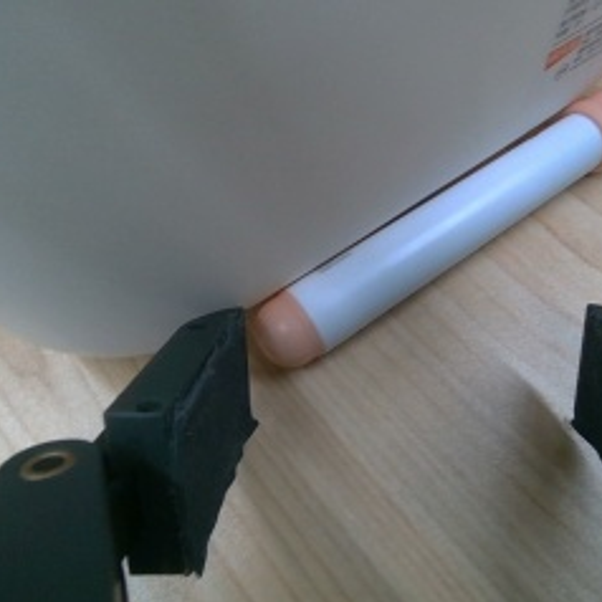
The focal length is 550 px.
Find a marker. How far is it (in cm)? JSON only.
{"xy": [342, 297], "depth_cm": 10.5}
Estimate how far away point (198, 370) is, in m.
0.07
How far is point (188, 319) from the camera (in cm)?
8.5
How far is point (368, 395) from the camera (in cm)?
11.3
